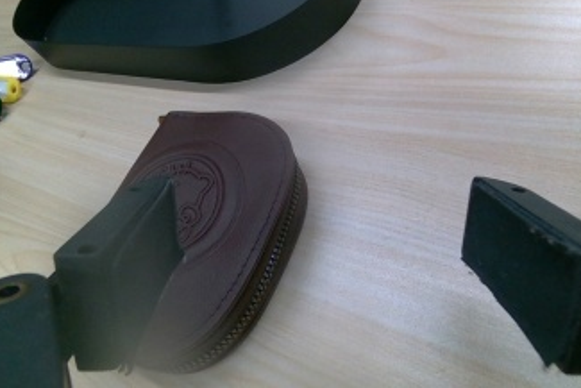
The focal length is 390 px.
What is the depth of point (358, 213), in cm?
16.3
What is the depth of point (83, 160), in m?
0.24
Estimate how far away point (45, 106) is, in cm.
28.3
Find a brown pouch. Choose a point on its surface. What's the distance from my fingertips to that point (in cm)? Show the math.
Where the fingertips would meet: pixel (316, 195), depth ≈ 11.2 cm
Brown pouch: pixel (224, 152), depth ≈ 16.9 cm
Ahead = object depth − fingertip depth = 16.9 − 11.2 = 5.7 cm
Right of the fingertips ≈ -3.5 cm
Down from the fingertips ≈ -1.5 cm
Total distance = √(ahead² + right² + down²) = √(5.7² + (-3.5)² + (-1.5)²) = 6.9 cm
